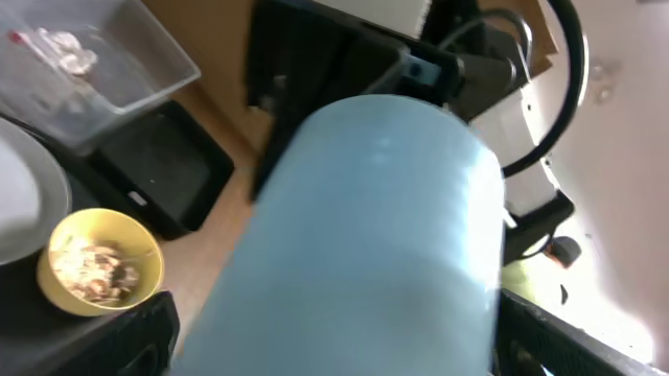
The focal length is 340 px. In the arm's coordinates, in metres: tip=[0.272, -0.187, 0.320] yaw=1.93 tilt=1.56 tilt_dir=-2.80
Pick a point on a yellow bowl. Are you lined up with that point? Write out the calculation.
Yellow bowl: at (96, 226)
Spot straight below the gripper: below the picture
Gap right in the picture: about -0.051 m
Gap up in the picture: about 0.260 m
Picture right, in the arm's axes = (cos(yaw), sin(yaw)) = (cos(1.93), sin(1.93)) = (-0.352, 0.936)
Picture up, in the arm's axes = (-sin(yaw), cos(yaw)) = (-0.936, -0.352)
Move = gap right * picture right + gap up * picture up = -0.051 * (-0.352, 0.936) + 0.260 * (-0.936, -0.352) = (-0.225, -0.139) m
Target = tip + move = (0.272, -0.187) + (-0.225, -0.139) = (0.047, -0.326) m
Distance to move = sqrt((-0.225)^2 + (-0.139)^2) = 0.264 m
Lined up (within 0.02 m)? 0.264 >= 0.02, so no
